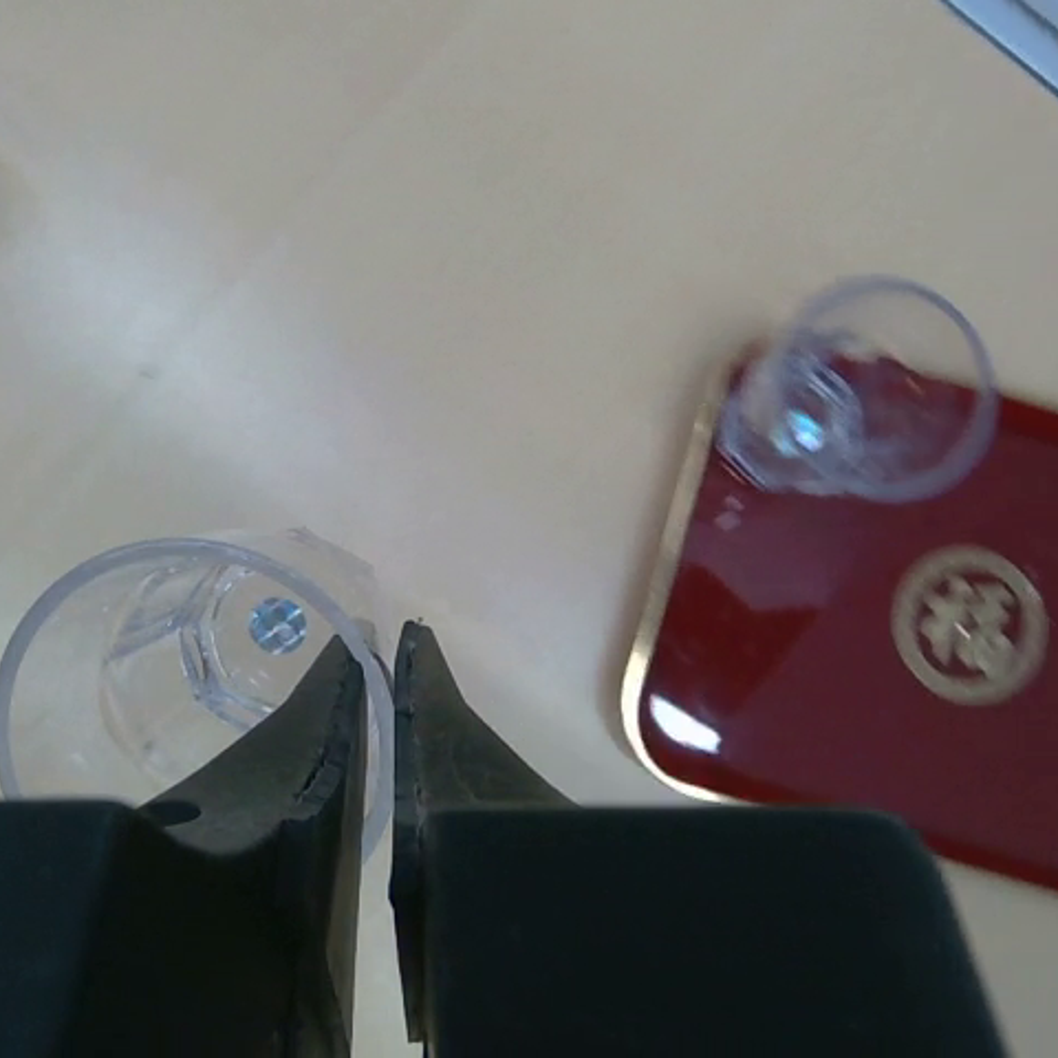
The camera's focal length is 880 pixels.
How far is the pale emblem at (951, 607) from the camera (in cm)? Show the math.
Physical size: about 5.8 cm
Endpoints: (911, 567), (1025, 680)
Size in the image = sqrt((1025 - 911)^2 + (680 - 567)^2) = 161 px
Distance from the camera = focal length * physical size / size in the image = 880 * 5.8 / 161 = 31.7 cm
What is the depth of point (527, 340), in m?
0.320
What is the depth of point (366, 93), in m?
0.323
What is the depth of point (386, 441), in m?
0.318
